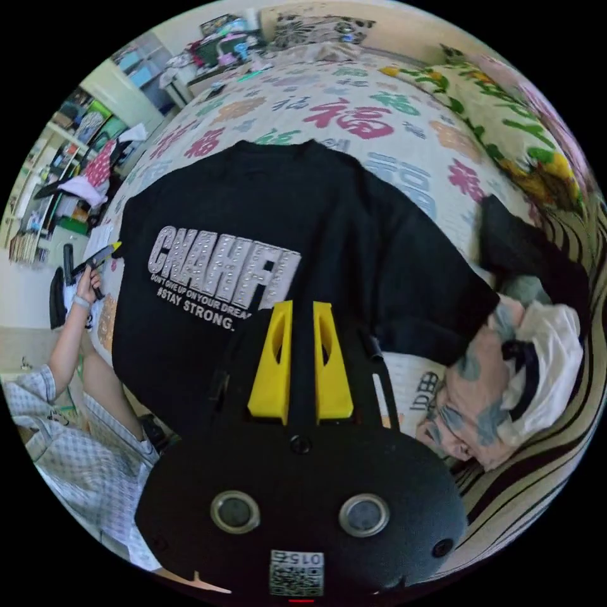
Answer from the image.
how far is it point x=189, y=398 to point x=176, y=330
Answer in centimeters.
13.0cm
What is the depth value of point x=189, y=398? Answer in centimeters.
27.0cm
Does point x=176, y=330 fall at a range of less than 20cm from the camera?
no
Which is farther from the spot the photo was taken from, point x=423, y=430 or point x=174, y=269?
point x=174, y=269
